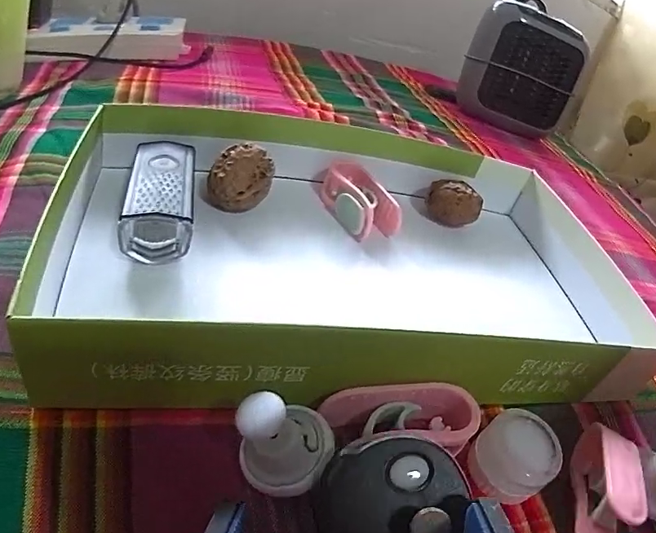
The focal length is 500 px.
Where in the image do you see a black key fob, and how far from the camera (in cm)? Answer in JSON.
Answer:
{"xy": [395, 532], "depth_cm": 10.3}

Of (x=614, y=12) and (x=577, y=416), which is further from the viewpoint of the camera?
(x=614, y=12)

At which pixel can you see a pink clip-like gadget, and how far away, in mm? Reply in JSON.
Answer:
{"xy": [358, 211], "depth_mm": 223}

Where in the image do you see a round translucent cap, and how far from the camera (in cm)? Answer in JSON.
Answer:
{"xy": [516, 469], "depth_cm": 13.2}

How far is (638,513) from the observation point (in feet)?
0.385

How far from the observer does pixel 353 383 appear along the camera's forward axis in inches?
5.59

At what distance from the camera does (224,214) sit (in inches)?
8.68

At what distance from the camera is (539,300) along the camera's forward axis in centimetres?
23.4

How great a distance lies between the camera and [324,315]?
0.185 metres

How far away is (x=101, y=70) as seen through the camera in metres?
0.351

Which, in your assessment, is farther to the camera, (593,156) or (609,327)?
(593,156)

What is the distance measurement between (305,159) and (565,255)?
14.5 centimetres

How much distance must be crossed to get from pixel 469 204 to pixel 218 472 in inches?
7.23

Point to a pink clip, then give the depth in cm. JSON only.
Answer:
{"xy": [608, 493], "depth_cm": 12.2}

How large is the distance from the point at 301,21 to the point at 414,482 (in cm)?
60.8

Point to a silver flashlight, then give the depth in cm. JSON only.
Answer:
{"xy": [159, 203], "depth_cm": 17.5}

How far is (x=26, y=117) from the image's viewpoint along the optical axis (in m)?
0.268

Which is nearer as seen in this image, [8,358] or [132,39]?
[8,358]

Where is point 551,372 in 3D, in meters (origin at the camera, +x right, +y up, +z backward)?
(0.079, -0.035, -0.161)

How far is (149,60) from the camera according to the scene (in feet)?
1.283

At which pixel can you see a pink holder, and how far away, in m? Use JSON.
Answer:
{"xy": [407, 407], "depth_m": 0.144}

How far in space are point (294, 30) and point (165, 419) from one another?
1.896 feet

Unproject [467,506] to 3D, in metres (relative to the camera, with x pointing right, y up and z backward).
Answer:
(0.034, -0.057, -0.108)
